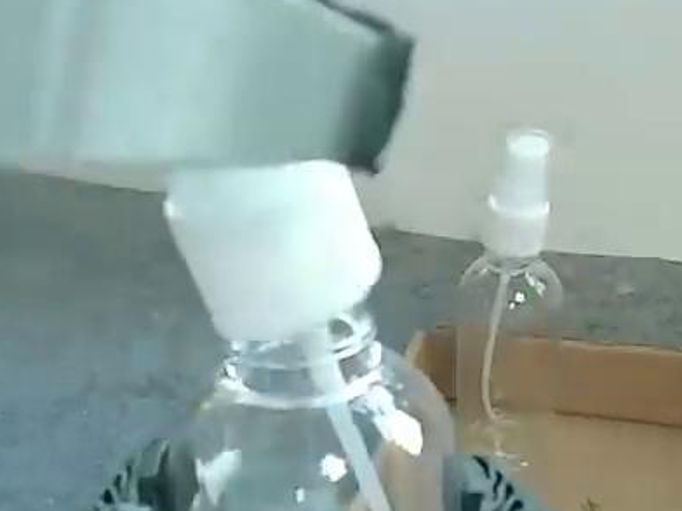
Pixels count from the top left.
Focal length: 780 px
The camera's distance to pixel (275,468) comes out to ten centimetres.
Straight-line distance, pixel (541,68) to pixel (477,143): six centimetres.
In camera coordinates, pixel (98,311) has a depth of forty-eight centimetres.
Pixel (115,461) lies at a distance from pixel (275,468) of about twenty-nine centimetres.
Measured point to point, pixel (621,204) and pixel (13,353) are thirty-six centimetres apart.
